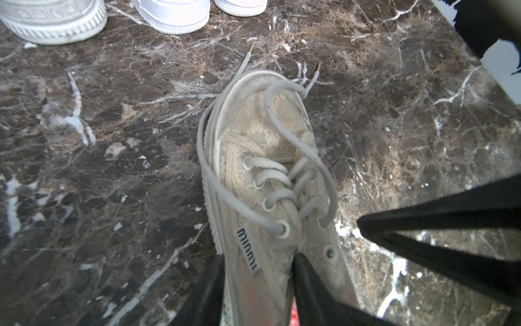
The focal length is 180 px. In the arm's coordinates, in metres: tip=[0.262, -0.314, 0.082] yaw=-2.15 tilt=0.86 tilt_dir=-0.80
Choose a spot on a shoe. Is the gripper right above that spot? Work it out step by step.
Shoe: pixel (46, 22)
Going straight down, the gripper lands at: (256, 261)
Error right in the picture ≈ -0.169 m
Error up in the picture ≈ 0.165 m
Picture right, in the arm's axes = (cos(yaw), sin(yaw)) = (cos(-2.15), sin(-2.15)) = (-0.547, -0.837)
Picture up, in the arm's axes = (-sin(yaw), cos(yaw)) = (0.837, -0.547)
Move = error right · picture right + error up · picture up = -0.169 · (-0.547, -0.837) + 0.165 · (0.837, -0.547) = (0.231, 0.051) m
Target = tip + move = (0.262, -0.314) + (0.231, 0.051) = (0.493, -0.263) m
Length of the move = √(0.231² + 0.051²) = 0.237 m
Lined up (within 0.02 m)? 0.237 ≥ 0.02, so no
